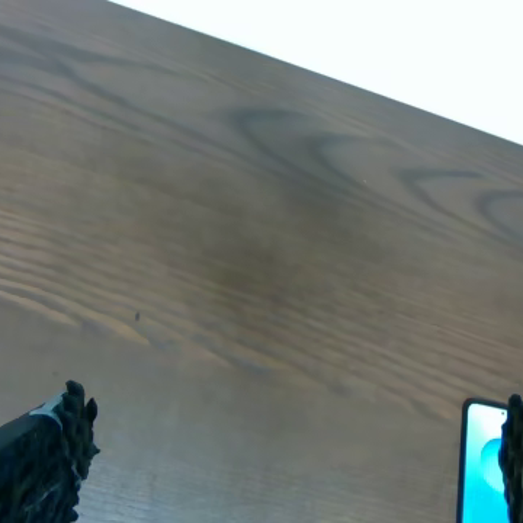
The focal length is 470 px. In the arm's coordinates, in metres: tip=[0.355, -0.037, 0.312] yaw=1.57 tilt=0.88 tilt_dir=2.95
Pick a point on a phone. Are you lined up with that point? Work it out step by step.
Phone: at (487, 423)
Going straight down, the gripper lands at: (205, 454)
Gap right in the picture ≈ 0.256 m
Gap up in the picture ≈ 0.031 m
Picture right, in the arm's axes = (cos(yaw), sin(yaw)) = (cos(1.57), sin(1.57)) = (0.001, 1.000)
Picture up, in the arm's axes = (-sin(yaw), cos(yaw)) = (-1.000, 0.001)
Move = gap right · picture right + gap up · picture up = 0.256 · (0.001, 1.000) + 0.031 · (-1.000, 0.001) = (-0.031, 0.256) m
Target = tip + move = (0.355, -0.037) + (-0.031, 0.256) = (0.324, 0.219) m
Distance to move = √((-0.031)² + 0.256²) = 0.258 m
Lined up (within 0.02 m)? 0.258 ≥ 0.02, so no
